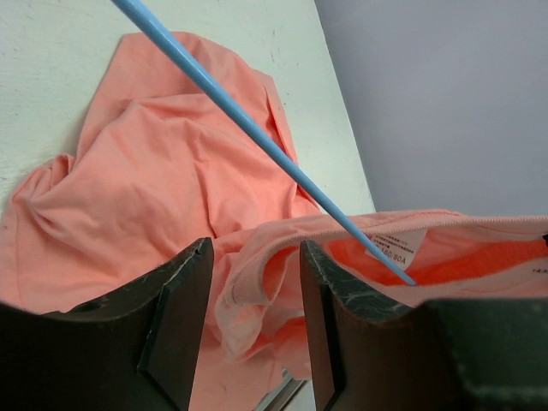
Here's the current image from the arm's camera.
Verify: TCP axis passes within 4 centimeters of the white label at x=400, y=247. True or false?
false
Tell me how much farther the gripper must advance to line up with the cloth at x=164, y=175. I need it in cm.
about 13.2 centimeters
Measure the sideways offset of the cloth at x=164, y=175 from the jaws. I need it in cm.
left by 8.8 centimeters
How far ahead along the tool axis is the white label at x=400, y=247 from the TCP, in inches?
about 0.4 inches
